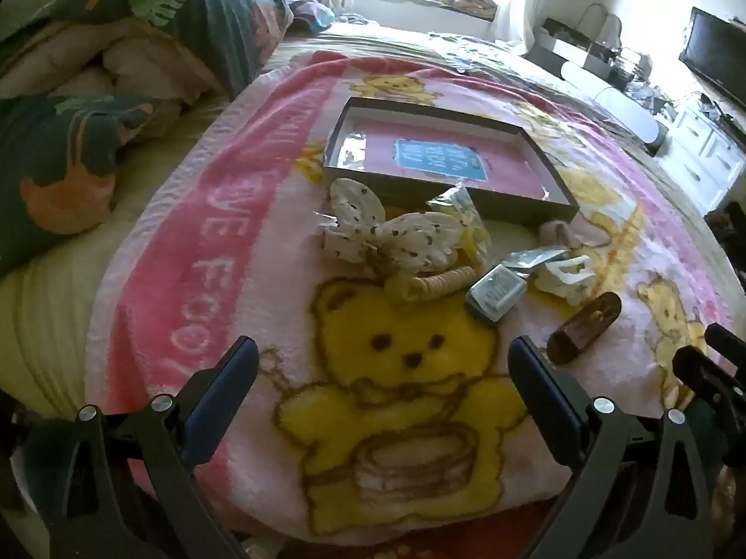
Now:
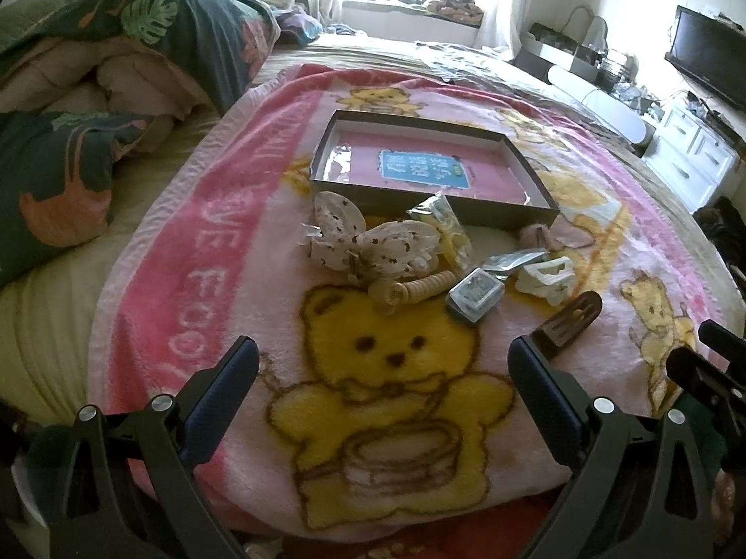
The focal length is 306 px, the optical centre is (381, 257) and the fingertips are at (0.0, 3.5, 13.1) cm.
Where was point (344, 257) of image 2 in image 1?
[360, 249]
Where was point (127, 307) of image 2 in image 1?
[128, 298]
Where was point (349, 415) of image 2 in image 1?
[363, 417]
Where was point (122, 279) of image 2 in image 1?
[123, 268]
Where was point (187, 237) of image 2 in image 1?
[193, 225]
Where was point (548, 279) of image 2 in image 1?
[569, 278]
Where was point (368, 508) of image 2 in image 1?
[378, 513]
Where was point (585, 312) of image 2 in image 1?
[604, 314]
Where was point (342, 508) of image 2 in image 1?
[351, 513]
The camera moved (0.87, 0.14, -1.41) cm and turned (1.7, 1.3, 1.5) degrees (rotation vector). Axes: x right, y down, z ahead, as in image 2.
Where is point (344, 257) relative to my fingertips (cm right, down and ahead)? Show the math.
In image 1: (360, 249)
Lens distortion: small
Corrected for the turn = (360, 249) rotated by (-1.7, -1.3, -1.5) degrees = (353, 259)
Shift in x = 353 - 344 = 9 px, too small to triangulate
Estimated depth ≈ 24.6 cm
Right of the camera = (x - centre x) * depth / focal length = (344 - 381) * 24.6 / 306 = -3.0 cm
Down from the camera = (y - centre y) * depth / focal length = (257 - 257) * 24.6 / 306 = 0.0 cm
From the fingertips = (right, down, depth) - fingertips = (-3.0, 0.0, 24.6) - (0.0, 3.5, 13.1) = (-3.0, -3.5, 11.5) cm
Between the fingers? no
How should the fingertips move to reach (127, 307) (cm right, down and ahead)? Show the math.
In image 1: (128, 298)
Lens distortion: too large to triangulate
Estimated depth ≈ 19.8 cm
Right of the camera ≈ -22.4 cm
Down from the camera ≈ 4.5 cm
From the fingertips = (right, down, depth) - fingertips = (-22.4, 4.5, 19.8) - (0.0, 3.5, 13.1) = (-22.4, 1.0, 6.7) cm
Between the fingers? no
